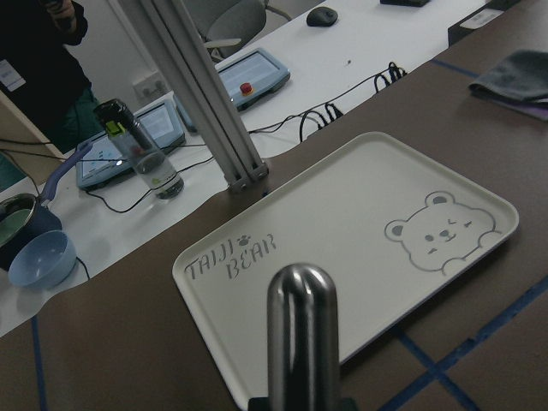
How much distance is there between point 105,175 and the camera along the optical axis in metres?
0.856

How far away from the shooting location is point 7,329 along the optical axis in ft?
2.050

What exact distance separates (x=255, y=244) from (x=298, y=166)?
5.14 inches

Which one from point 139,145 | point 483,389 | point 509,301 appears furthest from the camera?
point 139,145

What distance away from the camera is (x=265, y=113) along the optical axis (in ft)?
2.779

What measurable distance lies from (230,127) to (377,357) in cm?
32.3

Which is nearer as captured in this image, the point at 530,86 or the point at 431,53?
the point at 530,86

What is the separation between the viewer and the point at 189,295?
0.496 meters

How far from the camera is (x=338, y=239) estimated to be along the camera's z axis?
46.5 cm

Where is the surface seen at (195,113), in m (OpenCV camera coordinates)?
(-0.099, -0.119, 0.503)

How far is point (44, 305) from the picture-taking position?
1.956 ft

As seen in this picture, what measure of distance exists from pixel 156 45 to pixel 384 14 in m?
0.629

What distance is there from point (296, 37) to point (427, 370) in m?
0.819

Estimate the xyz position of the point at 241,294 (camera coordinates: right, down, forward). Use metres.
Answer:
(-0.039, 0.103, 0.471)

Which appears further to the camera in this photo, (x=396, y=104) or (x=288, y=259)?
(x=396, y=104)

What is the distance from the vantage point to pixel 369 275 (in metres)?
0.426

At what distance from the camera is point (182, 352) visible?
1.492 feet

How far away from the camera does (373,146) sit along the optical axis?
1.726 feet

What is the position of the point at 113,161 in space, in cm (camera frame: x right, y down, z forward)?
(-35.0, -10.1, 86.7)

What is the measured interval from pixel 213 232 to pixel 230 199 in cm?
5.8

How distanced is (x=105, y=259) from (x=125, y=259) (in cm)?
13.2

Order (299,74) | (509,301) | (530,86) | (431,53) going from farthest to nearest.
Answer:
(299,74)
(431,53)
(530,86)
(509,301)

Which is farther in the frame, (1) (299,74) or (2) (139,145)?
(1) (299,74)
